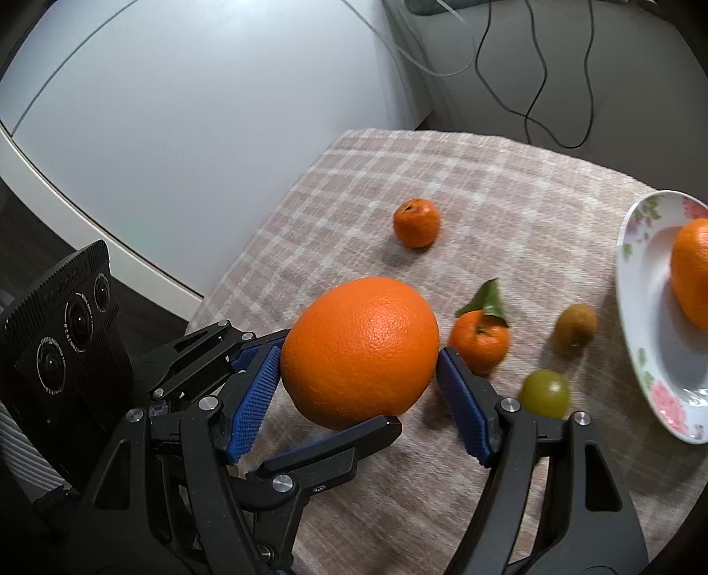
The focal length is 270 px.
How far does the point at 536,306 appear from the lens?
15.1cm

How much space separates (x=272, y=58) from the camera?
0.280m

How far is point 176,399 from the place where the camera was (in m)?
0.110

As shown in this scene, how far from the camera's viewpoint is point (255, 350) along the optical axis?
137 mm

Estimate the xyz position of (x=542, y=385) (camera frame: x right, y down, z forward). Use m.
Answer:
(0.095, 0.054, 0.107)

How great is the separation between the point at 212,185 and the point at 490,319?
0.348 m

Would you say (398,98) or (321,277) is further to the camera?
(398,98)

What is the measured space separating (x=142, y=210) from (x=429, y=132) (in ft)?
1.214

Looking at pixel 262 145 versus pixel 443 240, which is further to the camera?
pixel 262 145

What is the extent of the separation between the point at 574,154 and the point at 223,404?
2.094 ft

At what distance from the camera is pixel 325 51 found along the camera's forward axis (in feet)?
1.071

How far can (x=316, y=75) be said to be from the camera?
13.32 inches

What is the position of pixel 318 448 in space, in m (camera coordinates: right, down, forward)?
(-0.013, 0.059, 0.081)

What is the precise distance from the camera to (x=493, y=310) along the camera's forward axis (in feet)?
0.441

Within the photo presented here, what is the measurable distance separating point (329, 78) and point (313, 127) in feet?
0.315

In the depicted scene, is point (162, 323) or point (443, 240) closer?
point (443, 240)

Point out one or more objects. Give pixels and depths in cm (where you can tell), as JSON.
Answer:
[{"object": "leafed mandarin", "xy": [479, 340], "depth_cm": 13.2}, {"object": "big orange", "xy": [361, 349], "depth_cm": 9.5}, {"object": "plate", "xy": [641, 309]}, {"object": "small mandarin", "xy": [416, 222], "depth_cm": 19.9}]

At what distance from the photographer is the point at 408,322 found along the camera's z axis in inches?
4.01
